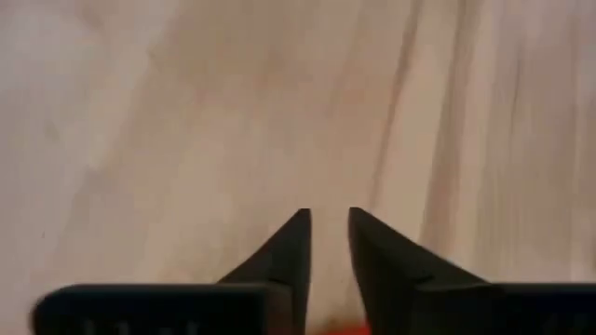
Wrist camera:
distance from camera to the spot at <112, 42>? 229 millimeters
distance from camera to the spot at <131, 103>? 221 millimeters
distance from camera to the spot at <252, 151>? 232 millimeters
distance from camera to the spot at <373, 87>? 269 millimeters
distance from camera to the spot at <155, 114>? 223 millimeters
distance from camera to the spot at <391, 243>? 75 millimeters
